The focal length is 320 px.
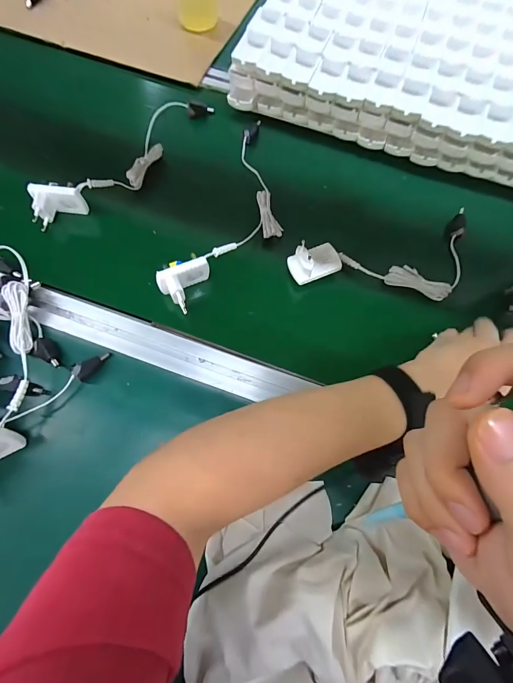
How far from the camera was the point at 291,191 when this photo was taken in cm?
51.0

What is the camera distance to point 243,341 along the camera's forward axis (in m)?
0.419

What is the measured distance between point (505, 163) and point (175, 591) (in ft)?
1.941

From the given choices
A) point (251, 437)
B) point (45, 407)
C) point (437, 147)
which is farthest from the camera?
point (437, 147)

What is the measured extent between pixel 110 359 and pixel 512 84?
2.153 feet

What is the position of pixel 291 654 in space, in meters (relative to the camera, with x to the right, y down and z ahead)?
(0.026, 0.232, 0.239)

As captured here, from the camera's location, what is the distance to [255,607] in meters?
0.244

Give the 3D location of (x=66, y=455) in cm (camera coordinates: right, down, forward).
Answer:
(-20.9, 12.6, 35.4)

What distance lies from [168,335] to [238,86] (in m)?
0.396

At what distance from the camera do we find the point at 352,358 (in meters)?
0.428

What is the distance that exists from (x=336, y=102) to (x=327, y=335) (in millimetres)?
324

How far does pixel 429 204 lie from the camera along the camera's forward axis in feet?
1.527

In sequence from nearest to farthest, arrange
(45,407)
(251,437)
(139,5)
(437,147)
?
(251,437) < (45,407) < (437,147) < (139,5)

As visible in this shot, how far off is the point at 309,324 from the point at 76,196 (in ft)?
1.078

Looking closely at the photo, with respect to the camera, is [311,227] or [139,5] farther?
[139,5]

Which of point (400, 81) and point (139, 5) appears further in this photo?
point (139, 5)

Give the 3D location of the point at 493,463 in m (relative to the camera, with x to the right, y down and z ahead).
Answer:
(0.078, 0.040, 0.106)

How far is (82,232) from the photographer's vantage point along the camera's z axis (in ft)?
1.445

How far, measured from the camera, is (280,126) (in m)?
0.487

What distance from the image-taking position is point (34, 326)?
352 millimetres

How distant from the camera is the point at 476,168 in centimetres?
45.3

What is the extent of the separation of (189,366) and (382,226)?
367 millimetres

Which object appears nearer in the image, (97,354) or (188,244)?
(97,354)
